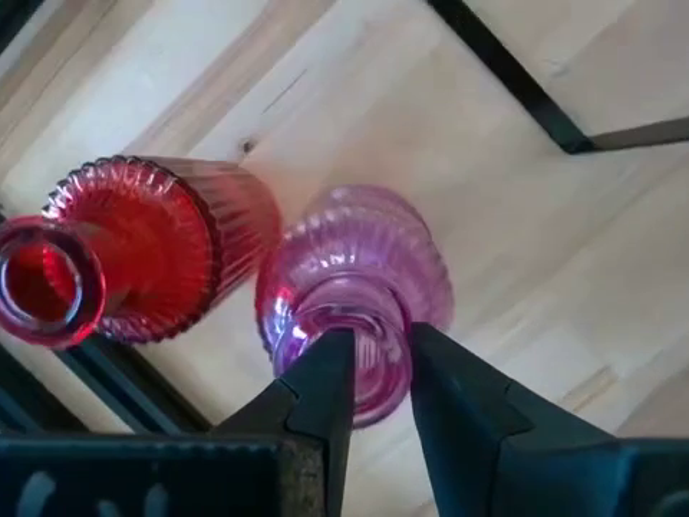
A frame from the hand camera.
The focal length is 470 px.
Depth reading at point [68, 99]? Report lengths in inches. Answer in JSON.
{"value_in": 9}
For the log: distance between point [218, 69] and point [563, 134]? Report lengths in inches. Answer in JSON.
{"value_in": 6}
What's the distance between point [187, 142] and point [361, 313]? Report lengths in inches. Answer in JSON.
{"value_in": 6}
